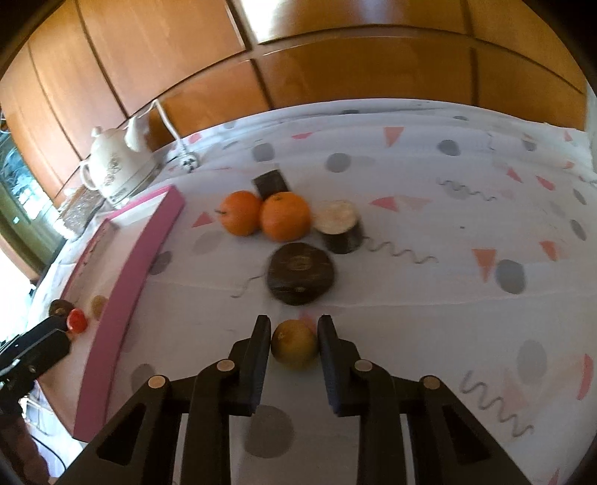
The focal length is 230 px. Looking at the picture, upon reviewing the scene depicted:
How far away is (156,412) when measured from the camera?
48 mm

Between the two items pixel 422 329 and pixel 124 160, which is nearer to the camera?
pixel 422 329

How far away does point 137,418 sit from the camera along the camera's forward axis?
4.6cm

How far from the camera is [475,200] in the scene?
155 mm

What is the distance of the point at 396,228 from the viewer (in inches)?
6.38

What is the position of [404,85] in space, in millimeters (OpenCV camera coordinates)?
(187, -294, 269)

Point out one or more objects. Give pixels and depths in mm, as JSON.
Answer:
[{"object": "dark disc-shaped fruit", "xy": [301, 273], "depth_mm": 133}, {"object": "yellow-brown fruit", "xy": [294, 344], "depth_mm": 99}]

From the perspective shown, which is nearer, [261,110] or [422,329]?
[422,329]

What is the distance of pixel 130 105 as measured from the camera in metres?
0.362

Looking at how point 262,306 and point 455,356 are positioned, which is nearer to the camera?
point 455,356

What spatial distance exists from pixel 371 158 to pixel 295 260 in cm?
16.3

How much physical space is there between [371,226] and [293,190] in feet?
0.302

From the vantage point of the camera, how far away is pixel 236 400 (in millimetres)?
63

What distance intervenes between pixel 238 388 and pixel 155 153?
591mm

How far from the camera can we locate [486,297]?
0.107 meters

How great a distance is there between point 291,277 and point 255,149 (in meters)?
0.212

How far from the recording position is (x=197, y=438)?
0.142ft

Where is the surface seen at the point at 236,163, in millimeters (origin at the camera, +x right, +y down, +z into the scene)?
(-77, -130, 283)
